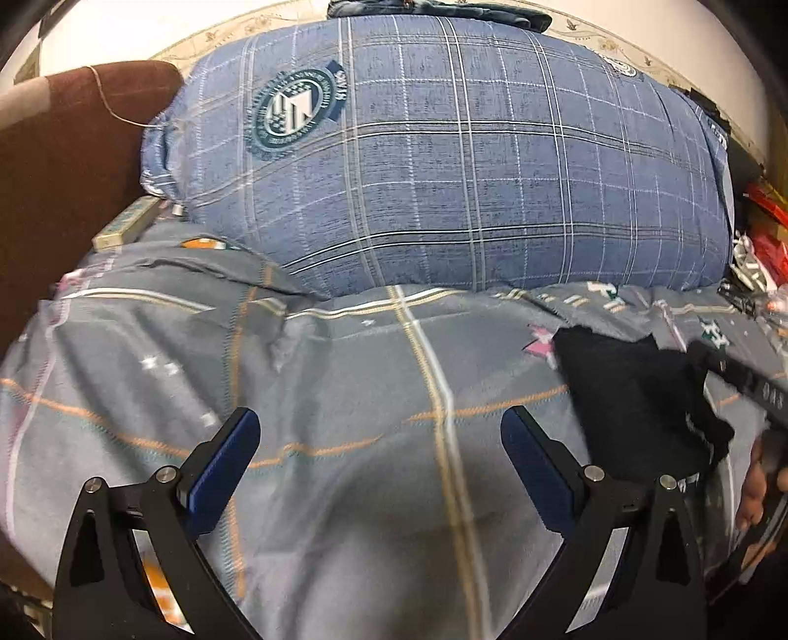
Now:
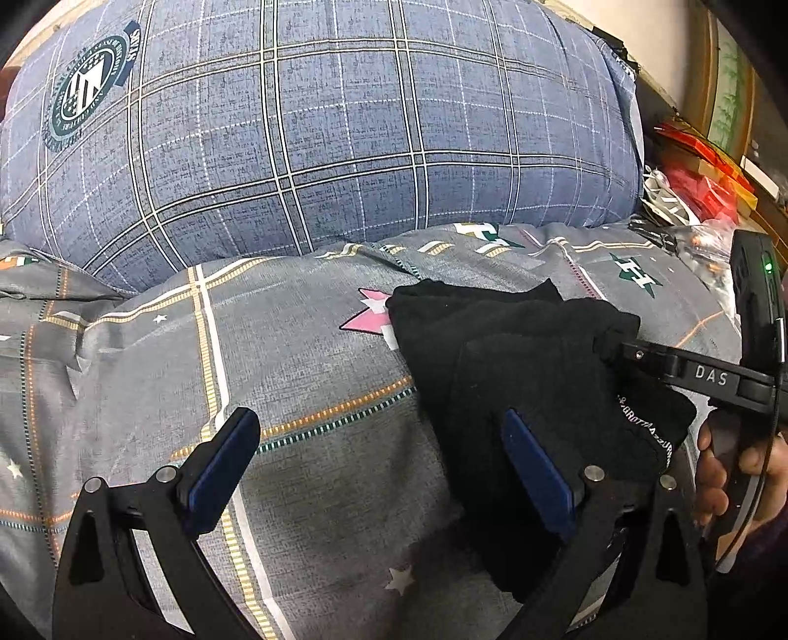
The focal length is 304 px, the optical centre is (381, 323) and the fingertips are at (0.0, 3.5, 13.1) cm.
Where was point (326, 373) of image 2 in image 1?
[514, 377]
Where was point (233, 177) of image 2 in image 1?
[438, 223]
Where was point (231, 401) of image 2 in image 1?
[449, 389]
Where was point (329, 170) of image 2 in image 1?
[507, 230]
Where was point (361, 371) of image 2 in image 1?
[535, 379]
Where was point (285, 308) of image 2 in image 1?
[478, 331]
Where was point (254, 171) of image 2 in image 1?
[454, 222]
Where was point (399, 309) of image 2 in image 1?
[563, 342]
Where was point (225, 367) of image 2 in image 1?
[441, 365]
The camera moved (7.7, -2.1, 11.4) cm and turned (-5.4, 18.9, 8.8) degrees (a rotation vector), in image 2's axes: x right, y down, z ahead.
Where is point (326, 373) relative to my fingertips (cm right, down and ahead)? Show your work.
Same point in image 1: (514, 377)
Lens distortion: too large to triangulate
Depth ≈ 19.9 cm
Right of the camera = (x − centre x) × depth ÷ focal length = (326 − 381) × 19.9 ÷ 304 = -3.6 cm
Down from the camera = (y − centre y) × depth ÷ focal length = (373 − 323) × 19.9 ÷ 304 = 3.3 cm
From the fingertips = (right, down, depth) − fingertips = (-3.6, 3.3, 19.9) − (0.0, 3.5, 13.1) = (-3.6, -0.2, 6.8) cm
Between the fingers? no
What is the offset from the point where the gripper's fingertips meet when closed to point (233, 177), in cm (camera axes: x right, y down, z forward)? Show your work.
Same point in image 1: (438, 223)
Lens distortion: too large to triangulate
Depth ≈ 25.8 cm
Right of the camera ≈ -15.1 cm
Down from the camera ≈ -14.9 cm
From the fingertips = (right, down, depth) − fingertips = (-15.1, -14.9, 25.8) − (0.0, 3.5, 13.1) = (-15.1, -18.4, 12.7) cm
Between the fingers? no
